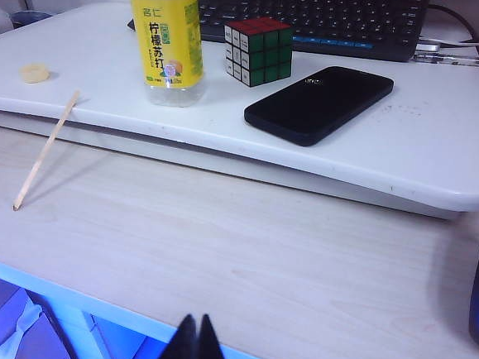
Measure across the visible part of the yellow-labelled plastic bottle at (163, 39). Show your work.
Physical size ~ 5.9 cm
Opposite edges: (138, 41), (200, 37)
Size in pixels = sqrt((200 - 138)**2 + (41 - 37)**2) = 62 px
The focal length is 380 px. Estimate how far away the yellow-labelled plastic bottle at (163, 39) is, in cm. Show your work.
Distance = focal length * physical size / size in pixels = 380 * 5.9 / 62 = 36.2 cm
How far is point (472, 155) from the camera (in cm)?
29.9
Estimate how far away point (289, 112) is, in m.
0.354
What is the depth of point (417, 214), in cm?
33.1
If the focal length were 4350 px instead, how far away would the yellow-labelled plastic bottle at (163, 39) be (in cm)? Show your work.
Distance = focal length * physical size / size in pixels = 4350 * 5.9 / 62 = 414.0 cm
